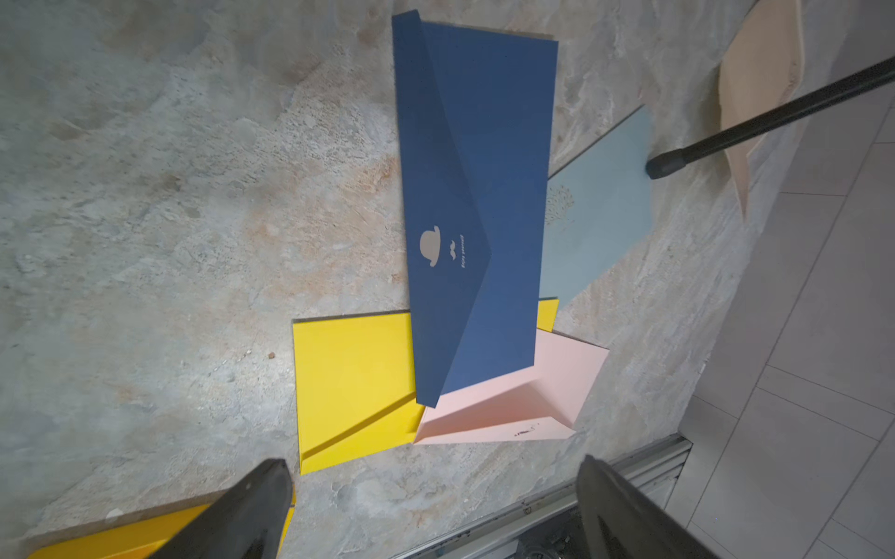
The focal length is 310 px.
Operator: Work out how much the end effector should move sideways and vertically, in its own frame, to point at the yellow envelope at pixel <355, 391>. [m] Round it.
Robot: 0.05 metres left, then 0.06 metres down.
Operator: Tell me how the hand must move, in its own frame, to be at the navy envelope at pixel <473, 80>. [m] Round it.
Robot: 0.02 metres right, then 0.11 metres up, then 0.16 metres forward.
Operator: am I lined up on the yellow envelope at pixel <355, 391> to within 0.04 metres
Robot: No.
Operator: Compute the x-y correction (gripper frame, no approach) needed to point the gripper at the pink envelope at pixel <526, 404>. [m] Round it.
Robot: 0.08 metres right, then 0.12 metres down.
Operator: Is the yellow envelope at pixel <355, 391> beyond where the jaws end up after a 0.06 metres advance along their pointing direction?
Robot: Yes.
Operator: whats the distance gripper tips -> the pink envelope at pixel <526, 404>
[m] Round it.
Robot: Approximately 0.21 metres.
